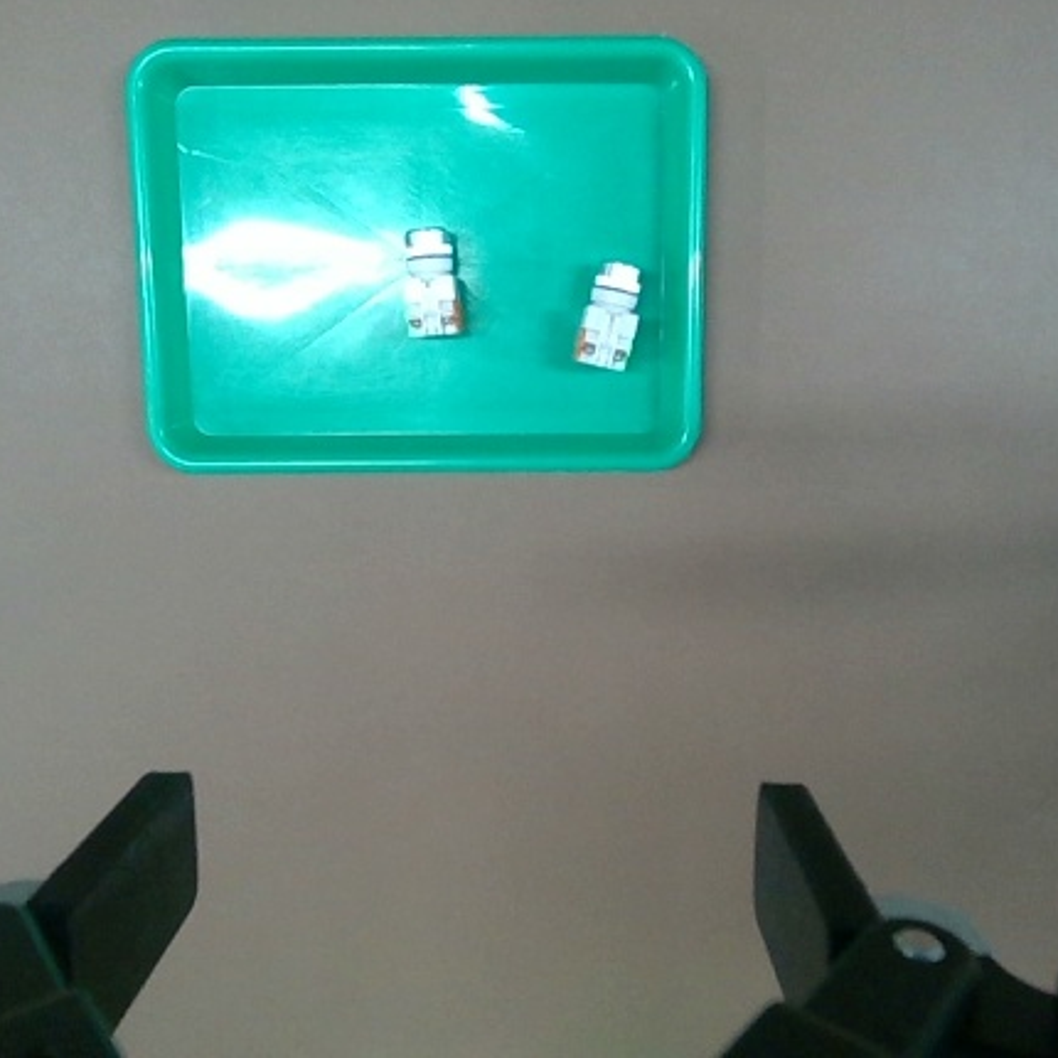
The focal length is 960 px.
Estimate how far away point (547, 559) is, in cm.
61.8
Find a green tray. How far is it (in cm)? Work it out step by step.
Location: (286, 158)
Edge pixels: (140, 256), (700, 252)
Size in pixels = √((700 − 140)² + (256 − 252)²) = 560 px
True size ≈ 33.6 cm
Distance = focal length × true size / size in pixels = 960 × 33.6 / 560 = 57.6 cm
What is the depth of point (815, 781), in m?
0.645
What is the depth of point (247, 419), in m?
0.603
